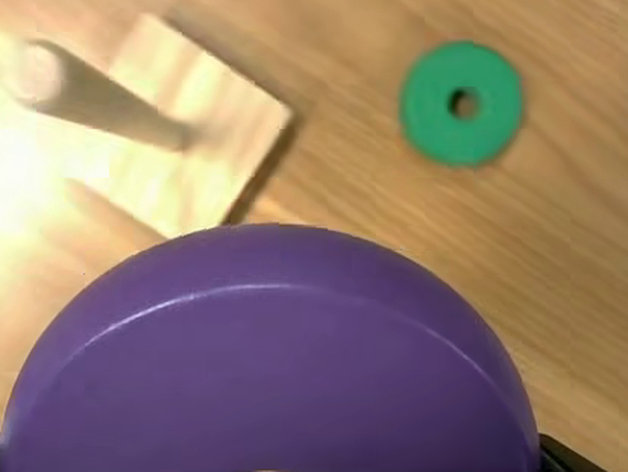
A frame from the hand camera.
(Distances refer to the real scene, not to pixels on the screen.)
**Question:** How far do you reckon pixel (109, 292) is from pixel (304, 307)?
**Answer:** A string stretched from pixel (109, 292) to pixel (304, 307) would measure 2.7 cm.

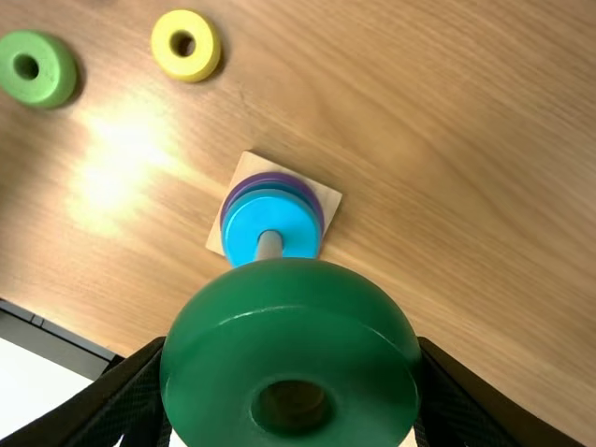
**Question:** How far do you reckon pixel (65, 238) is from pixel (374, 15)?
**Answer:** A string stretched from pixel (65, 238) to pixel (374, 15) would measure 30.8 cm.

